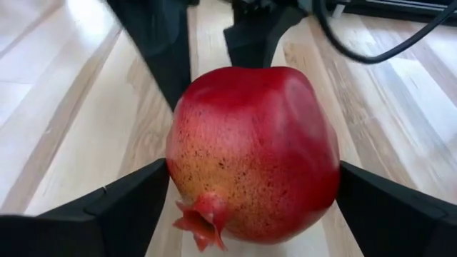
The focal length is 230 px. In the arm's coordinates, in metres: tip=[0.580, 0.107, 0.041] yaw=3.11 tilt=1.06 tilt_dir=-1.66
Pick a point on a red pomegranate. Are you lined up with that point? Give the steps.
Red pomegranate: at (253, 153)
Where the gripper would land if lowered vertically: (251, 169)
Error right in the image ≈ -0.006 m
Error up in the image ≈ -0.011 m, after correcting for the viewing angle (in raw pixels, the point is above the landing spot)
Image right, in the arm's axes = (cos(yaw), sin(yaw)) = (cos(3.11), sin(3.11)) = (-1.000, 0.032)
Image up, in the arm's axes = (-sin(yaw), cos(yaw)) = (-0.032, -1.000)
Move = error right × image right + error up × image up = -0.006 × (-1.000, 0.032) + (-0.011) × (-0.032, -1.000) = (0.006, 0.011) m
Goal = tip + move = (0.580, 0.107) + (0.006, 0.011) = (0.586, 0.118) m
Length of the move = √(0.006² + 0.011²) = 0.013 m
Lined up (within 0.02 m)? 0.013 < 0.02, so yes
